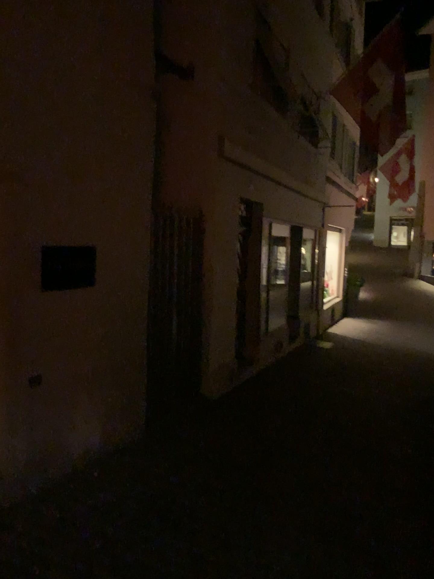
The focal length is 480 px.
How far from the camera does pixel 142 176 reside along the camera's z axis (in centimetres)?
404

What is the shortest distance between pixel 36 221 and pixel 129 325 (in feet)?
4.34

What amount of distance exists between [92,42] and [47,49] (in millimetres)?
474

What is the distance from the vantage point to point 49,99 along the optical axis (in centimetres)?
307

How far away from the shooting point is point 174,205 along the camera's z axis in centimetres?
472

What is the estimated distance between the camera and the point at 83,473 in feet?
11.4

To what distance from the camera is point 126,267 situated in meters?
3.99

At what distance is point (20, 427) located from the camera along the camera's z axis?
3131mm

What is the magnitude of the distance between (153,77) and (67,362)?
242 cm

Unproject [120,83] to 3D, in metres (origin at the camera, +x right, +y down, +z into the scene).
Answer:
(-0.74, -1.54, 3.70)

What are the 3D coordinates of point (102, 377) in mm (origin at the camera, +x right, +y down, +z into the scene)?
(-914, 755, 3834)

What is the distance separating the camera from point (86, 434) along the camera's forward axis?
3.71 metres

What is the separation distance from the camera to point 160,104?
4.19 m

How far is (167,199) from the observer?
4.59 metres

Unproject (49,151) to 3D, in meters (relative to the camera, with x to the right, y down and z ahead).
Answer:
(-1.08, -0.86, 3.12)
